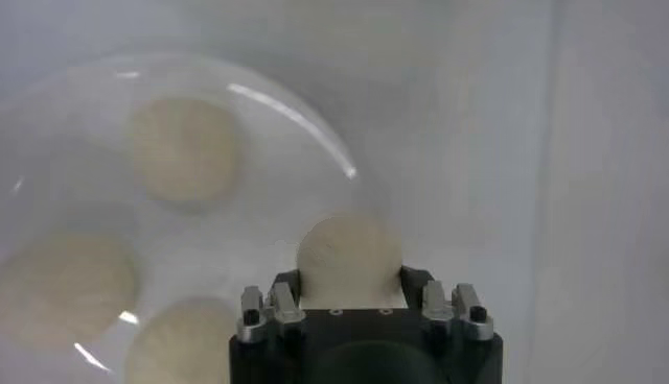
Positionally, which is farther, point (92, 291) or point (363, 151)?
point (363, 151)

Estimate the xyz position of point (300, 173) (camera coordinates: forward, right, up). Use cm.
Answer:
(29.6, -3.1, 2.1)

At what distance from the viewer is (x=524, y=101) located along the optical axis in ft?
1.296

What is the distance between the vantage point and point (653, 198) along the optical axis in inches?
16.20

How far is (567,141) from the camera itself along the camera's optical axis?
1.311 feet

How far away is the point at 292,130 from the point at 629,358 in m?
0.465

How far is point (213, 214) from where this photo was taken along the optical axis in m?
0.283

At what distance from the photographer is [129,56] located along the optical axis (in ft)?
0.807

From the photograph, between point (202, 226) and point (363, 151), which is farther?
point (363, 151)

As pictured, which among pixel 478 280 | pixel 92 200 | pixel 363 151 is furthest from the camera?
pixel 478 280

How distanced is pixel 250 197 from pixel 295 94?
0.331 ft

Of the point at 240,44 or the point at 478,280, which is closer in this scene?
the point at 240,44

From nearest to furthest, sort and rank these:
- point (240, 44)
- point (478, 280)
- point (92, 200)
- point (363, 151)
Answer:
point (92, 200)
point (240, 44)
point (363, 151)
point (478, 280)

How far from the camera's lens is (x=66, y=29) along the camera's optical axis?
0.253 metres

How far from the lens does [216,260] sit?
0.284m

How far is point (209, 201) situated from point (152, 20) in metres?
0.151

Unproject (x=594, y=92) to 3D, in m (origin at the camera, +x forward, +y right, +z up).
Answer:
(0.400, 0.302, 0.125)

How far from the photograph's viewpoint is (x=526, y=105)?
0.396 m

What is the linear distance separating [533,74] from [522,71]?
1.8 cm

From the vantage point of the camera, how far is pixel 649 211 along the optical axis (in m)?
0.410

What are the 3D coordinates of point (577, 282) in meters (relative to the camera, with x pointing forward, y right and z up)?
(0.392, 0.276, -0.096)

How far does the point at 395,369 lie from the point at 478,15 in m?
0.386

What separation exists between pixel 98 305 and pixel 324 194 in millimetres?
193
